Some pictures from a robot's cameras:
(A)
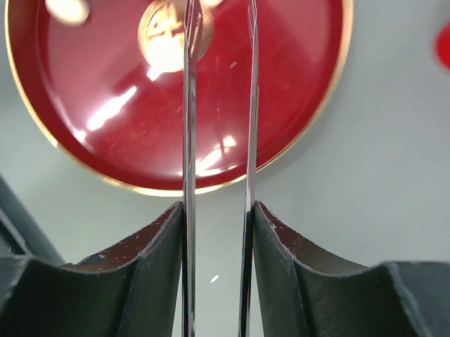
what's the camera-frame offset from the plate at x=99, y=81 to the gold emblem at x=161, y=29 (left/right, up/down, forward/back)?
6.2 cm to the right, 4.6 cm up, 0.8 cm back.
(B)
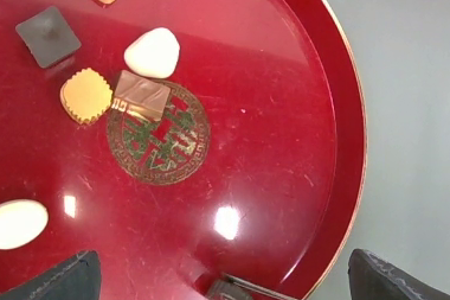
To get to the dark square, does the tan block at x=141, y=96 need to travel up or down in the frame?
Up.
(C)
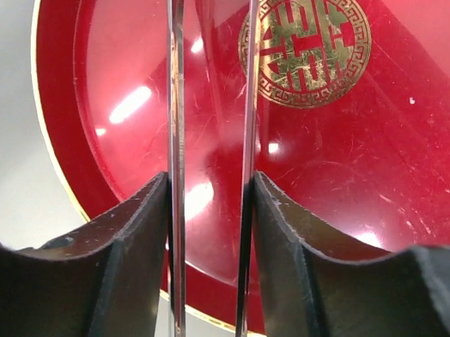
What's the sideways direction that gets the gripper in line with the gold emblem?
Right.
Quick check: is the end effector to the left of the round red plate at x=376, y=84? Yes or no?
Yes.
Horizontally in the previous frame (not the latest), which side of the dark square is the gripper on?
Right.
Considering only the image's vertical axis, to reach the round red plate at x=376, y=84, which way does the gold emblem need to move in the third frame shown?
Down.
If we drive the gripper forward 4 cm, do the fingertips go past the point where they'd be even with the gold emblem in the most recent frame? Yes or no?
No.
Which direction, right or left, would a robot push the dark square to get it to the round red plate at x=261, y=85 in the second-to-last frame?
Right.
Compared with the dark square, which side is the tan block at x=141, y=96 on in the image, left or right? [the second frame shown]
Right.
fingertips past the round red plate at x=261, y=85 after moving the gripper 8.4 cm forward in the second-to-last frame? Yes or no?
No.
